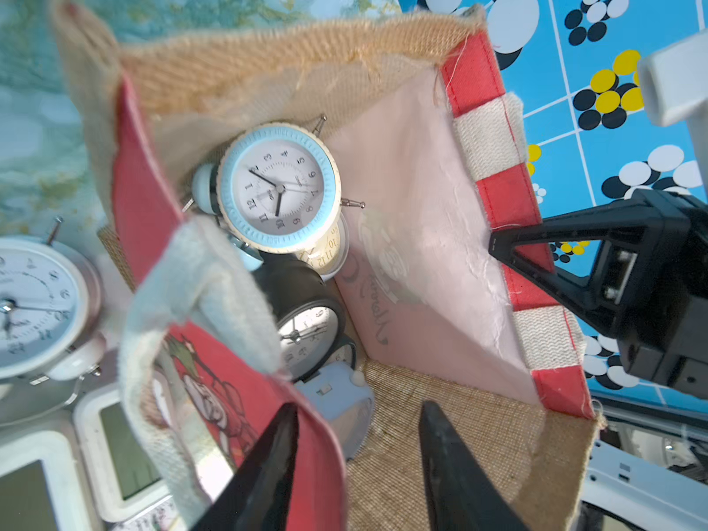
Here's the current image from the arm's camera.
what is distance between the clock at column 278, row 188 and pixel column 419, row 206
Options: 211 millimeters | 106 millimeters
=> 106 millimeters
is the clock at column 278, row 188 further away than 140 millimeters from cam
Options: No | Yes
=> Yes
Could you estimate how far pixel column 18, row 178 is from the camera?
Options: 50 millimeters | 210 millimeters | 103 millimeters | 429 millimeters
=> 210 millimeters
